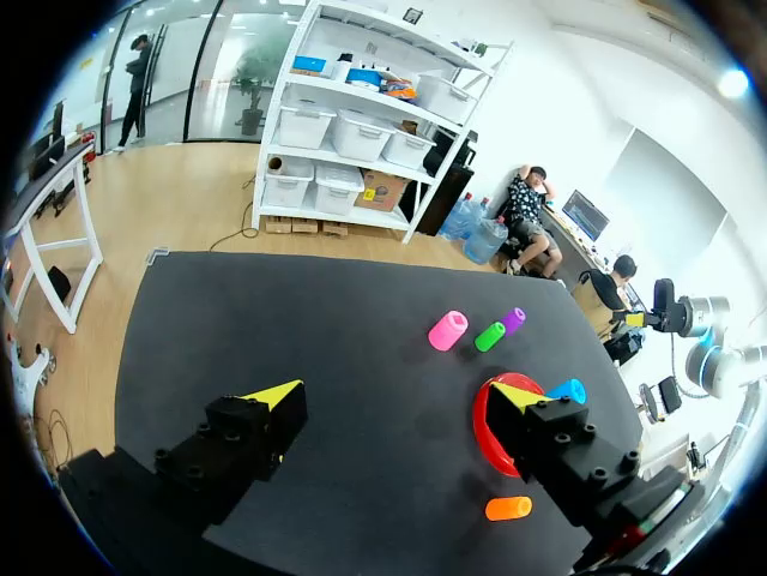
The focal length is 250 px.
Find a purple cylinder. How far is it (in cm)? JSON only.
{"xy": [512, 321], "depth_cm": 43.7}
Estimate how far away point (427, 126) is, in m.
1.613
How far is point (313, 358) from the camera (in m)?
0.285
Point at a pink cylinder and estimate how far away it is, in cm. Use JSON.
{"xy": [446, 333], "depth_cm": 35.2}
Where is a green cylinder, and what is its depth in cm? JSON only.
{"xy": [485, 341], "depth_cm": 39.6}
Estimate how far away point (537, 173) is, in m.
1.898
